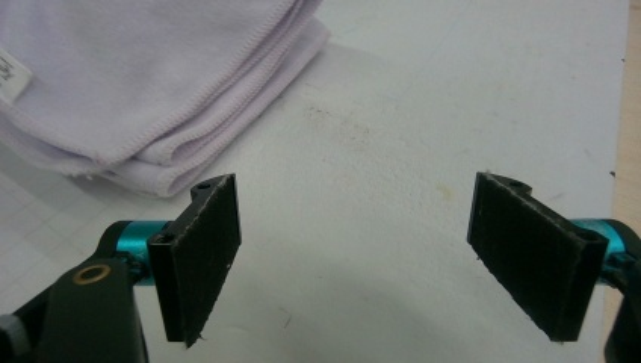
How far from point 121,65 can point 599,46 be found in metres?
0.332

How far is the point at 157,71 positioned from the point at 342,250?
0.441 feet

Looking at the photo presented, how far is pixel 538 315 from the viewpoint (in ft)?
0.240

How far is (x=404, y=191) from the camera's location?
0.168 meters

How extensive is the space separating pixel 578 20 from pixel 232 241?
34.1cm

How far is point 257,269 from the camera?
0.144 meters

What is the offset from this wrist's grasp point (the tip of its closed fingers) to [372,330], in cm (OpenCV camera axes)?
(1.1, 5.1, 1.3)

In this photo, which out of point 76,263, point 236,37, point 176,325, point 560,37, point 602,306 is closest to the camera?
point 176,325

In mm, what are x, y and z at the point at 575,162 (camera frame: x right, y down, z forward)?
(138, -10, 176)

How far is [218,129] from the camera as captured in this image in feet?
0.590

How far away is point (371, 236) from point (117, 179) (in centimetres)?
13.4

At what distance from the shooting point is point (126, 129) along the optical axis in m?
0.157

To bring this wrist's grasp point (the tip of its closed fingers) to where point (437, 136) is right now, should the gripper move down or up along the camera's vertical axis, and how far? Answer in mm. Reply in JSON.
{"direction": "up", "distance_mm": 32}

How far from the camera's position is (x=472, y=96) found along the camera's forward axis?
0.710 feet

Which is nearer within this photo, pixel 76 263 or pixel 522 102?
pixel 76 263

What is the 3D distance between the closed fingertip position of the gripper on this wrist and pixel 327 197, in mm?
55

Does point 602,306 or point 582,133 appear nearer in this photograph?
point 602,306

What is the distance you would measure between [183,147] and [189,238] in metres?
0.108

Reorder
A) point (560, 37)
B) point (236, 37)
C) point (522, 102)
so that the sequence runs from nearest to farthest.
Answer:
1. point (236, 37)
2. point (522, 102)
3. point (560, 37)

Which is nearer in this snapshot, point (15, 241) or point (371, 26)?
point (15, 241)

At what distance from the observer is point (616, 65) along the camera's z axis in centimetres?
23.2

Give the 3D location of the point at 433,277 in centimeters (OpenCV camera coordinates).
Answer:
(4.8, 4.1, 13.8)

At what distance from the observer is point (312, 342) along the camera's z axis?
12.4cm

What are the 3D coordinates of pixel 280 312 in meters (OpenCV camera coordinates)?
(-0.016, 0.053, 0.132)

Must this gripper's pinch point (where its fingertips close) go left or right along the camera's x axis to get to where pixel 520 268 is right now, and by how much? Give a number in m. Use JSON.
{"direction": "right", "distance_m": 0.039}

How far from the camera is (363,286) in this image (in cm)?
13.7

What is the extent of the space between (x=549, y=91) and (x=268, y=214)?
7.90 inches
